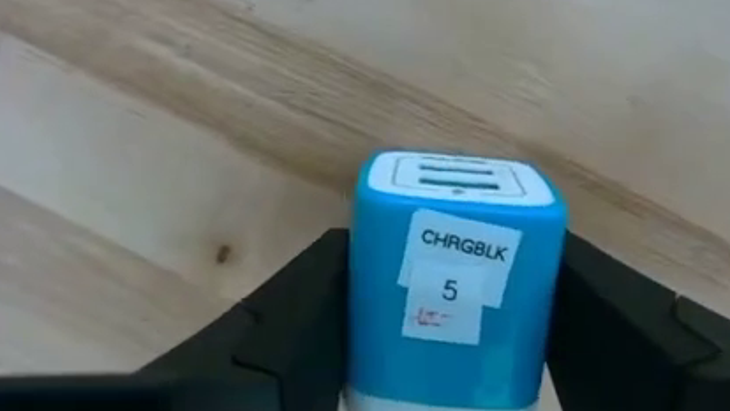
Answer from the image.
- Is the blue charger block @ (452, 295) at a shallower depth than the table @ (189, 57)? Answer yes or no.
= Yes.
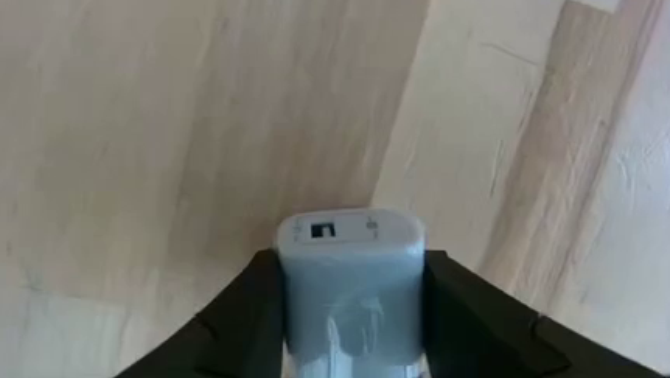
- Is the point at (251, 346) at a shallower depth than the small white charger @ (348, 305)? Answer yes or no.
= Yes.
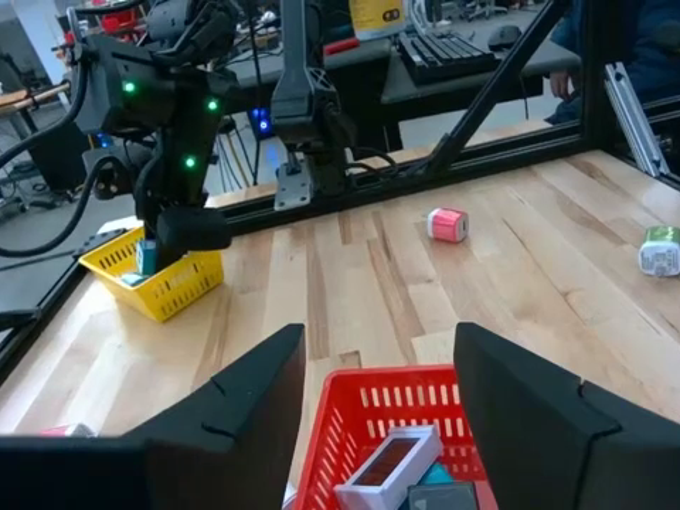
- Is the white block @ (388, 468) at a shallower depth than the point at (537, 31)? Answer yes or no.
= Yes.
